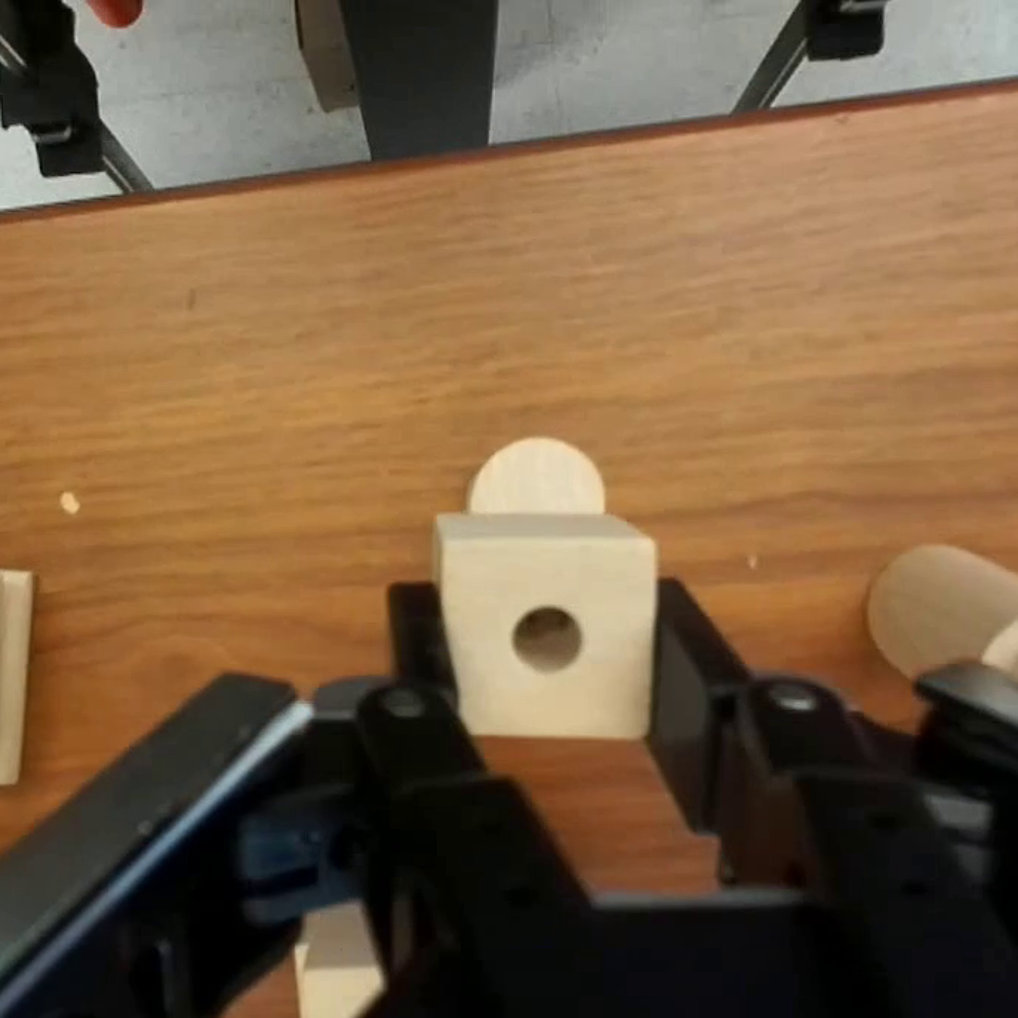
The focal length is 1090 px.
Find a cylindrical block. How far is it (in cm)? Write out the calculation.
Pixel: (537, 479)
Edges: (476, 474), (601, 476)
Size in the image = sqrt((601 - 476)^2 + (476 - 474)^2) = 125 px
Actual size ≈ 2.7 cm
Depth = focal length * actual size / size in the image = 1090 * 2.7 / 125 = 23.5 cm
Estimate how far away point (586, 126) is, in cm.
101.6
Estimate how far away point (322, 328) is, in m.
0.273
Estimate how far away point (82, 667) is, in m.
0.276
